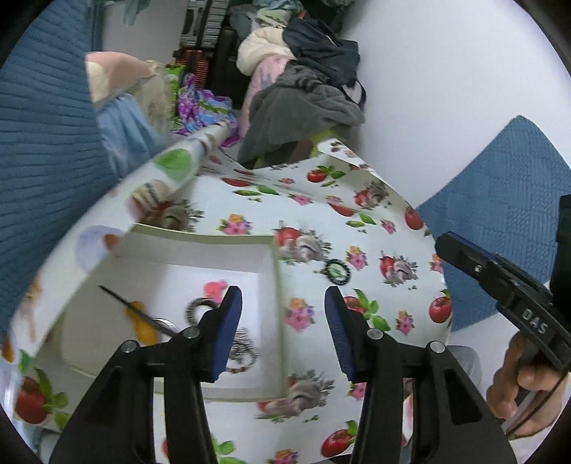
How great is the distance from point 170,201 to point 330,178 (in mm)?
496

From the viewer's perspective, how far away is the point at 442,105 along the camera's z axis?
0.466m

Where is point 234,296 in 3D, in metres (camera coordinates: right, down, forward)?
(-0.025, 0.031, 0.107)

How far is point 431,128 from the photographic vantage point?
52.9 centimetres

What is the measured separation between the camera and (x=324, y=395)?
262 millimetres

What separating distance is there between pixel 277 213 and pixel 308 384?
0.982 feet

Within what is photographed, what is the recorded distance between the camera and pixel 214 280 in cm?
30.3

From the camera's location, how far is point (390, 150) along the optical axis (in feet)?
2.362

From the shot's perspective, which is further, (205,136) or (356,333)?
(205,136)

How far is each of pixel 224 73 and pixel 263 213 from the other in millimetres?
1250

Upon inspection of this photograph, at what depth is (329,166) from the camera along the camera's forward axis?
70.6 centimetres

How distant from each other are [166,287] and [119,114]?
36.8 centimetres

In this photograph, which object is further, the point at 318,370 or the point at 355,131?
the point at 355,131

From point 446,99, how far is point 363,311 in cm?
68.5

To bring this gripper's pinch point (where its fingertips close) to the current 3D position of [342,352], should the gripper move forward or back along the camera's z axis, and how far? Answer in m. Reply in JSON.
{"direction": "back", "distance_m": 0.051}

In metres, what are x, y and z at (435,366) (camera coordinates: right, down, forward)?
(0.053, 0.045, 0.052)

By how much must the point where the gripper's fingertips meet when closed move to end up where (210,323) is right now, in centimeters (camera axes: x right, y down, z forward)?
(-3.0, 0.2, -4.7)

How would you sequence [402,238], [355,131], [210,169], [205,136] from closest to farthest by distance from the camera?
[205,136], [402,238], [210,169], [355,131]

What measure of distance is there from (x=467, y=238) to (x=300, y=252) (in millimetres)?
405

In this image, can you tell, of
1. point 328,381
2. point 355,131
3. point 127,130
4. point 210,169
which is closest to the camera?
point 328,381

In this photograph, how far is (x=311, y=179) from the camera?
0.692m

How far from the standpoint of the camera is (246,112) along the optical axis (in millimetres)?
1044

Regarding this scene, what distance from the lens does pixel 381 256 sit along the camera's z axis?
455 mm

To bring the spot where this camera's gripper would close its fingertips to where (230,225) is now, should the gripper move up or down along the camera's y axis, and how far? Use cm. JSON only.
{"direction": "up", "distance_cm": 5.3}

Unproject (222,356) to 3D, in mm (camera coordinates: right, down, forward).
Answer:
(-24, 48, 76)

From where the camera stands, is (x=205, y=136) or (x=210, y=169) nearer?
(x=205, y=136)

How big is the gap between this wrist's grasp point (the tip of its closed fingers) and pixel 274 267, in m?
0.114
